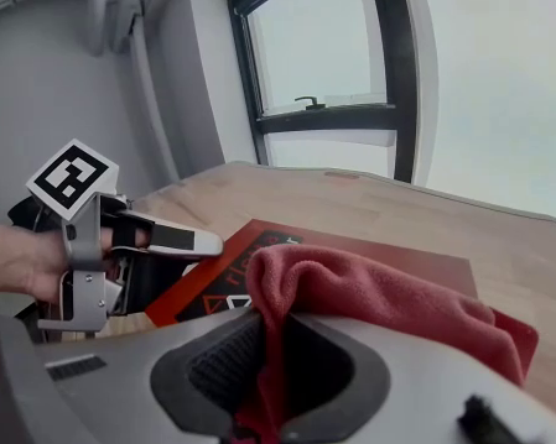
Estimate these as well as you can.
**Checking: how far is the spot at x=145, y=215 from my camera right now? Use mm.**
145 mm

**please estimate depth for the spot at x=430, y=332
Use mm.**
77 mm

**Compute the depth of the spot at x=175, y=109 in camera coordinates. Use mm.**
1302 mm

**The spot at x=223, y=74 — depth? Use mm.**
895 mm

**Estimate the camera's range to the spot at x=185, y=231. Use mm.**
166 mm

